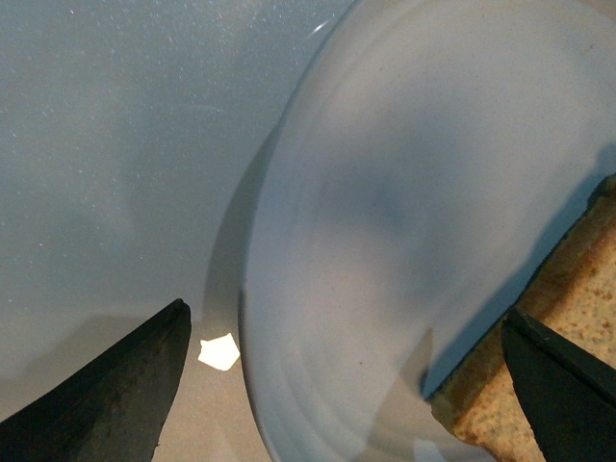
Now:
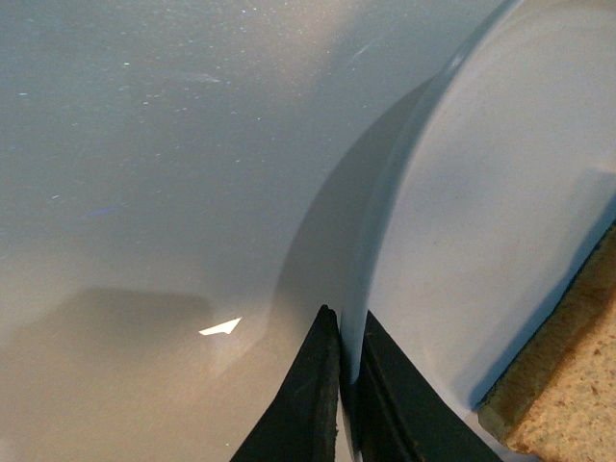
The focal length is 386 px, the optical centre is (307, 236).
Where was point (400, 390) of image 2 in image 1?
on the gripper
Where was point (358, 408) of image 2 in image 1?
on the gripper
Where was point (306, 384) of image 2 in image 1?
on the gripper
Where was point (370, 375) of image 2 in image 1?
on the gripper
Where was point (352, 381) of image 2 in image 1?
on the gripper
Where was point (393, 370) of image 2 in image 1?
on the gripper
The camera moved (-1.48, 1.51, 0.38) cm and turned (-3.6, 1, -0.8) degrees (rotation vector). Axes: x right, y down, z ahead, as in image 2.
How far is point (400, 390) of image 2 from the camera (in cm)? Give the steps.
Same point in image 1: it moves with the camera, so can't triangulate
Depth by eye ≈ 7.0 cm
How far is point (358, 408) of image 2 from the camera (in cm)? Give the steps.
Same point in image 1: it moves with the camera, so can't triangulate
Depth by eye ≈ 8.0 cm
